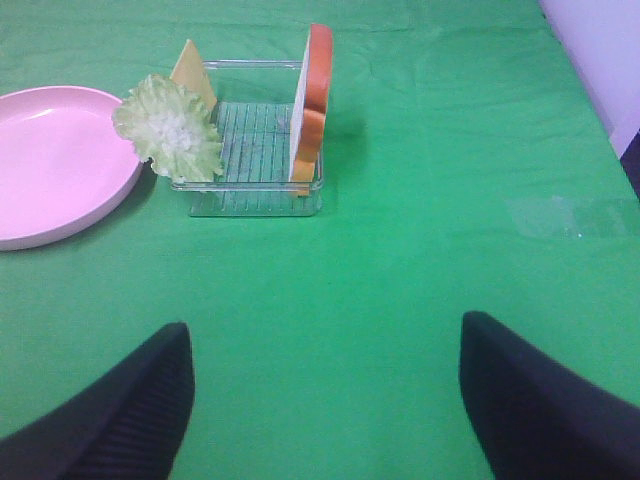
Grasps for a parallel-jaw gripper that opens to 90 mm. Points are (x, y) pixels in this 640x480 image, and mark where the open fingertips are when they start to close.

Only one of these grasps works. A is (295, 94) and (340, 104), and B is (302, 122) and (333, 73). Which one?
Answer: A

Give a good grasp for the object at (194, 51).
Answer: [[295, 83], [343, 97]]

